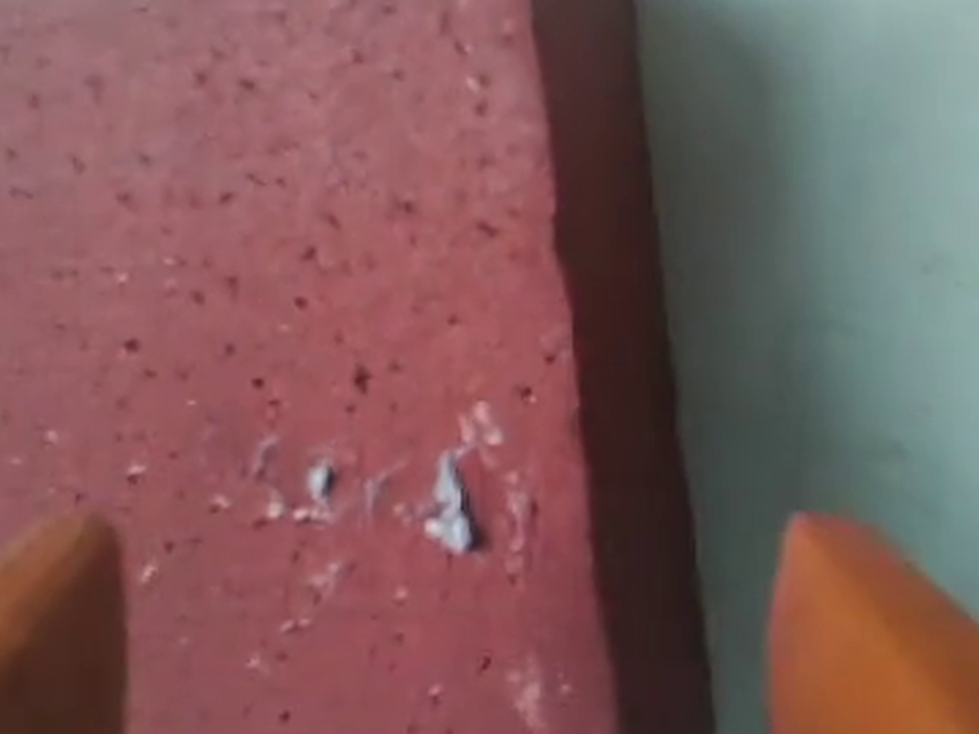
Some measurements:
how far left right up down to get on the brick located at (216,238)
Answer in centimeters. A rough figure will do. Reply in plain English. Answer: To center the brick located at (216,238) on the tool axis, the gripper moves 3 cm left and 1 cm up.
